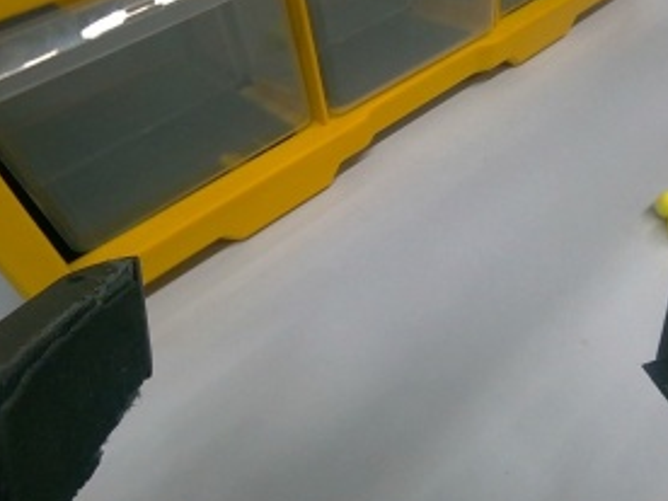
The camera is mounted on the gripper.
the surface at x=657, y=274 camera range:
18.2 cm
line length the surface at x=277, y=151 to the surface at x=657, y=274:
15.6 cm
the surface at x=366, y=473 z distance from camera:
15.3 cm
